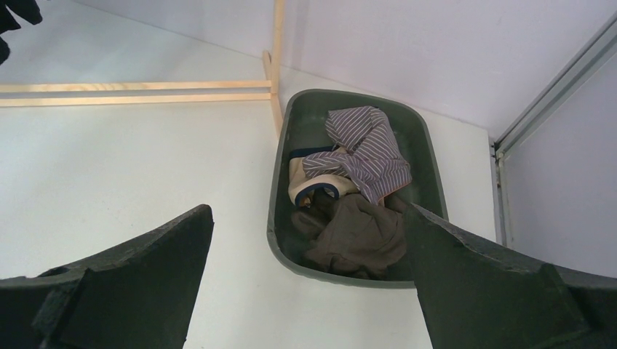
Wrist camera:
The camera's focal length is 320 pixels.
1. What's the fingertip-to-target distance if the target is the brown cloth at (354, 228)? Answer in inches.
10.8 inches
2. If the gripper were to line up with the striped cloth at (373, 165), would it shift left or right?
right
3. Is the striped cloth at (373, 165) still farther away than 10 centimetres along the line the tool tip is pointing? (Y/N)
Y
